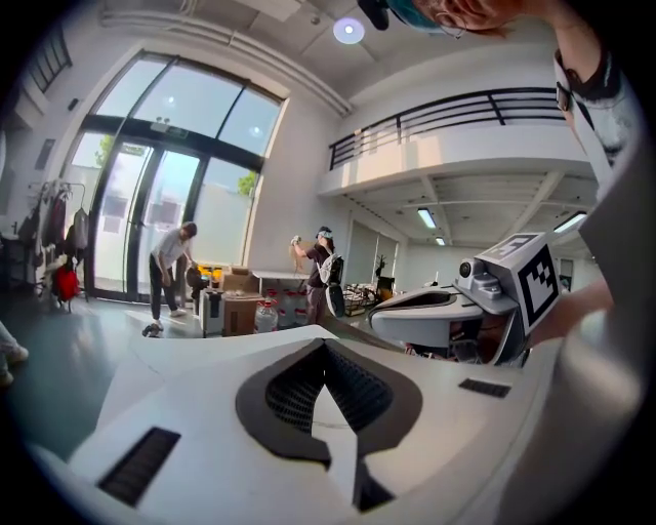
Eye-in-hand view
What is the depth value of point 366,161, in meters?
2.25 m
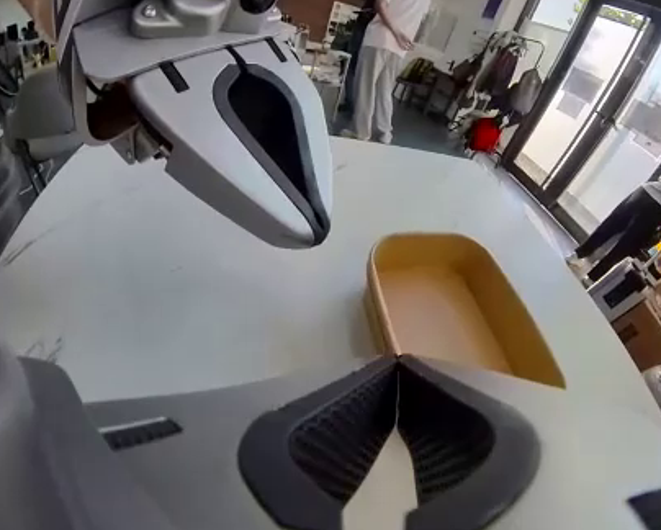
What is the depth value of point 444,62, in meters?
2.74 m
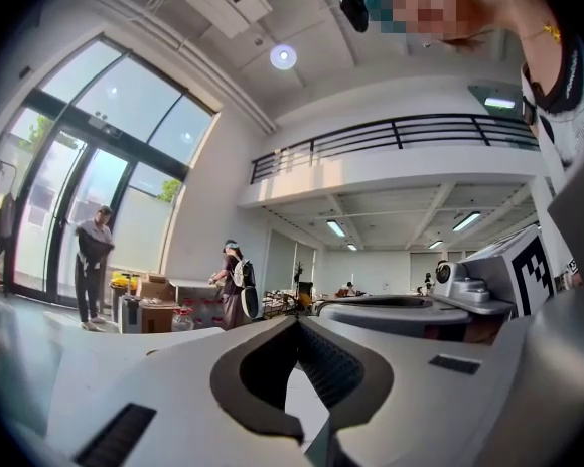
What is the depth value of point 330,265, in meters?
6.50 m
